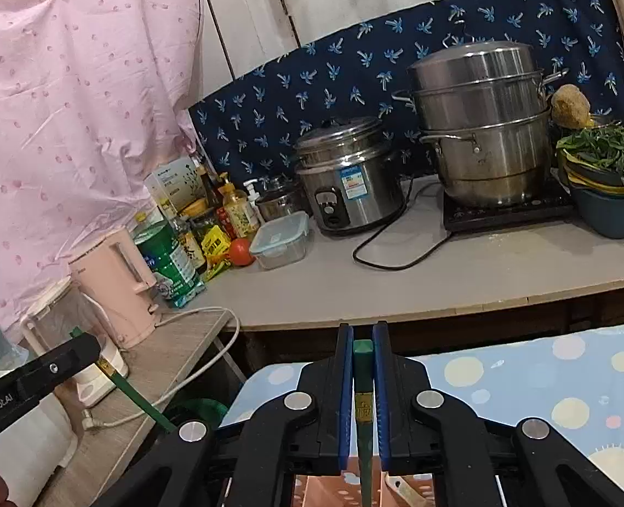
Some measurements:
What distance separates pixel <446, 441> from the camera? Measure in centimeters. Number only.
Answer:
5.9
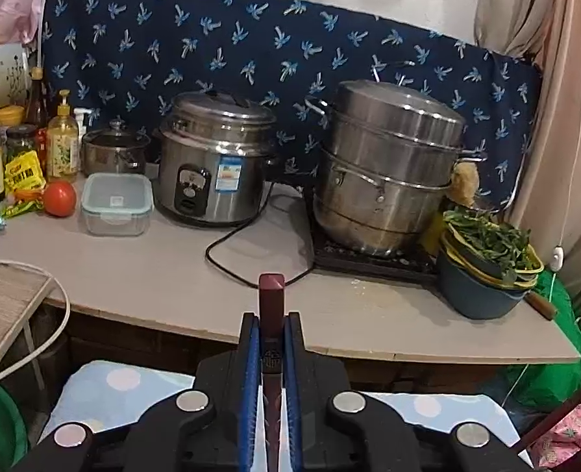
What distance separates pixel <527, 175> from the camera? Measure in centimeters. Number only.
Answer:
99.3
